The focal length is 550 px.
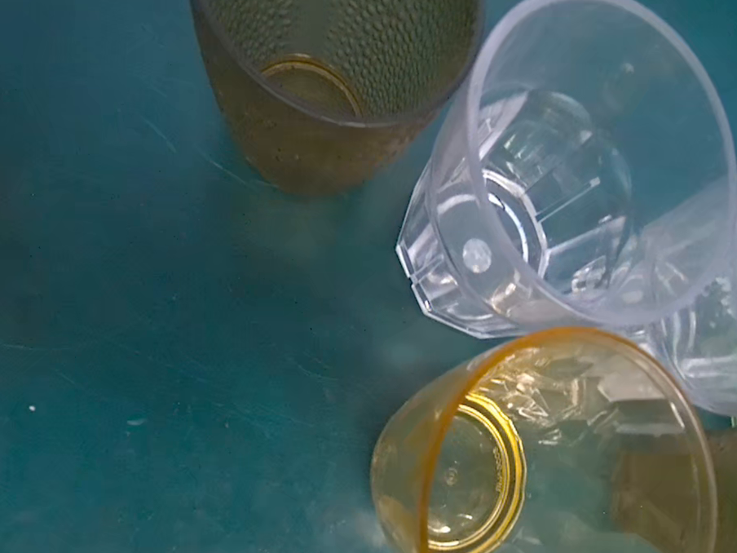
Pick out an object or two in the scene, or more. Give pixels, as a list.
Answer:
- amber glass (539, 506)

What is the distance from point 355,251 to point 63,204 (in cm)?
9.5

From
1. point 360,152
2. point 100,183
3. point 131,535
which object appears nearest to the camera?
point 360,152

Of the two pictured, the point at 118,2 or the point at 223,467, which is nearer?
the point at 223,467

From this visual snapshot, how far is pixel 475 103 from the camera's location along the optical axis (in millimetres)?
133

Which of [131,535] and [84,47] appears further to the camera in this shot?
[84,47]

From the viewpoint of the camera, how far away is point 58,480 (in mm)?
175

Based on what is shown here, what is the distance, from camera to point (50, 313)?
0.610ft

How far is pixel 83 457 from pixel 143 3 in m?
0.145

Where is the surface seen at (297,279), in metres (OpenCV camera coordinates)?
(-0.025, 0.003, 0.206)

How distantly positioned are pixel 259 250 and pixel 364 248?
0.126 ft

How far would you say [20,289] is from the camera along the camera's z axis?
18.6cm

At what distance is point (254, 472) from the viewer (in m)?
0.188

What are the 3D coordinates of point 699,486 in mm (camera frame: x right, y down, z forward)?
(86, 50, 127)

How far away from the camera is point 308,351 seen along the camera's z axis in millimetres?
201

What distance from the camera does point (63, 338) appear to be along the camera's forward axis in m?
0.185

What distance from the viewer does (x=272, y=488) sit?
0.188m

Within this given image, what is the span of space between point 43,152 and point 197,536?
0.126m
